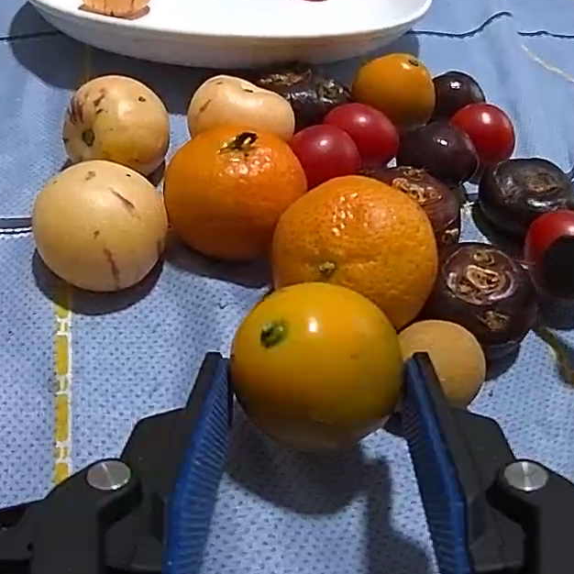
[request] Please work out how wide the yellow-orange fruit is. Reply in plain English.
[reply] About 1.4 in.
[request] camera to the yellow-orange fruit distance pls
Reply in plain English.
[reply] About 4.1 in from the camera.
